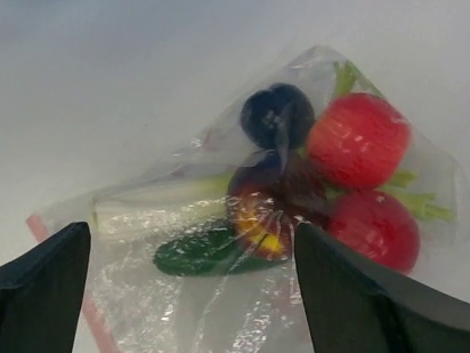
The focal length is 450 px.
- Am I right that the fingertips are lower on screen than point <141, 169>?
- Yes.
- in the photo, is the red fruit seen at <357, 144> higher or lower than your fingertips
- The red fruit seen at <357, 144> is higher in the photo.
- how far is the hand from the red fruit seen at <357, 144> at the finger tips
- Estimated at 225 millimeters.
